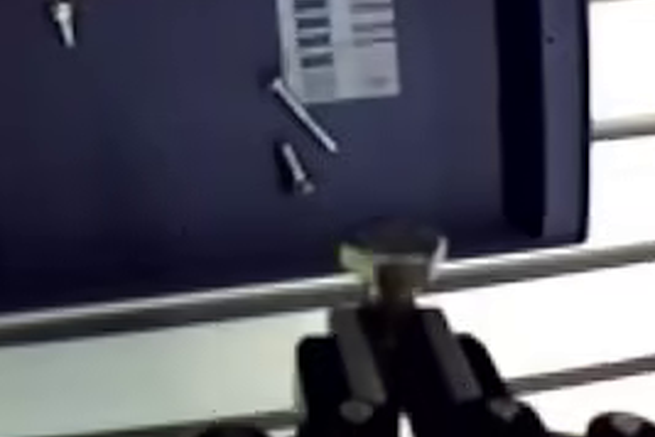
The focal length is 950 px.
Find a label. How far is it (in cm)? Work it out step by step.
Pixel: (334, 25)
Edges: (281, 28), (393, 16)
Span in the image = √((393 - 281)² + (28 - 16)²) = 113 px
Actual span ≈ 3.5 cm
Distance from the camera = focal length · actual span / span in the image = 950 · 3.5 / 113 = 29.4 cm
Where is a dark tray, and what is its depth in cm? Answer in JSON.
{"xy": [141, 153], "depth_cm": 30.2}
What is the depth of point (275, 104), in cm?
29.6
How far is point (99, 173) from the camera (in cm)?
30.5
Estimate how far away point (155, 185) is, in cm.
30.7
